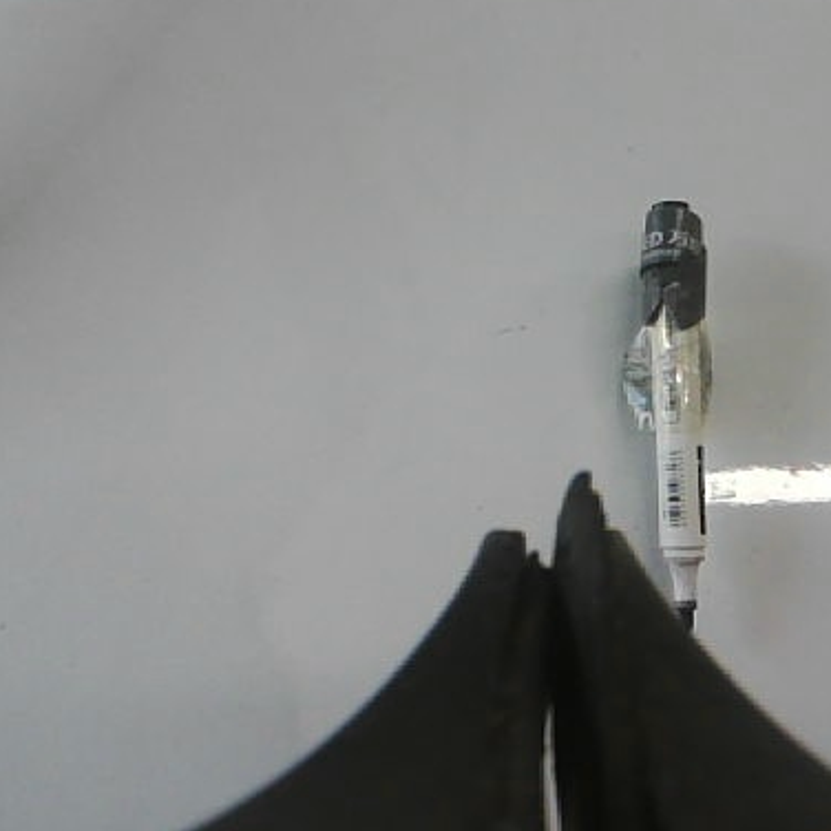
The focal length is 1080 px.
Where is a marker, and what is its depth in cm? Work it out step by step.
Location: (672, 341)
Edge pixels: (668, 202), (668, 564)
Size in pixels = 564 - 202 = 362 px
Physical size ≈ 11.4 cm
Depth = focal length × physical size / size in pixels = 1080 × 11.4 / 362 = 34.0 cm
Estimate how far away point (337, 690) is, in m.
0.352
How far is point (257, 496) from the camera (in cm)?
36.4
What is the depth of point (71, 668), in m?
0.355
